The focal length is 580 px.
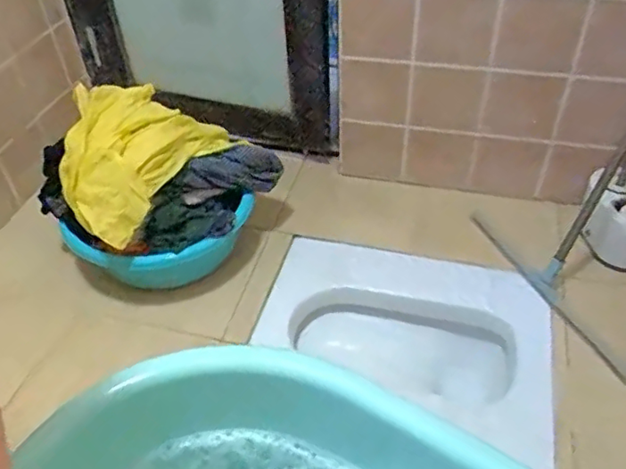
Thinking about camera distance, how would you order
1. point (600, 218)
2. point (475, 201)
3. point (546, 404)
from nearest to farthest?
point (546, 404), point (600, 218), point (475, 201)

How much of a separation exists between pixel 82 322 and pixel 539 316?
851 mm

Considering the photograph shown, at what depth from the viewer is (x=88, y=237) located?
104.6 centimetres

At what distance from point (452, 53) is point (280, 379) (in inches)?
28.42

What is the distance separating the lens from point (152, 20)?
1.457 metres

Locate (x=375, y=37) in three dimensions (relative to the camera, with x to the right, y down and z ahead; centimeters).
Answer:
(12.7, -40.0, 116.9)

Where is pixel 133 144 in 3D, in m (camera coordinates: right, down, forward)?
(-0.327, -0.163, 1.050)

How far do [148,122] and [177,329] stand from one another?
1.295 ft

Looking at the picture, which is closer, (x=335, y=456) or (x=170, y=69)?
(x=335, y=456)

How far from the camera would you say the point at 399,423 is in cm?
52.6

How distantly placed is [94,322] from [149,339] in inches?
4.25

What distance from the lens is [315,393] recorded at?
0.576 metres

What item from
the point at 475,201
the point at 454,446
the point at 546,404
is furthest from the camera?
the point at 475,201

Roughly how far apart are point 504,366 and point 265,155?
608mm

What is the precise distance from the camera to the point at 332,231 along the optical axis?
1482 mm

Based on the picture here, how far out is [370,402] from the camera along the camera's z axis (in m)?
0.543

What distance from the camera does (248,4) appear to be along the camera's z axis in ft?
4.295

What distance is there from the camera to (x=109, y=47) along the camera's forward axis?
1398 mm

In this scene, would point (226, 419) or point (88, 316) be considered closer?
point (226, 419)

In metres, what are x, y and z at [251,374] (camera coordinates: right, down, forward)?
(-0.063, 0.144, 0.594)

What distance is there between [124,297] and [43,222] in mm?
216

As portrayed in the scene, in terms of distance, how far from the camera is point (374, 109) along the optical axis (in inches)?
50.53

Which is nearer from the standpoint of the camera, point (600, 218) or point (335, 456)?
point (335, 456)
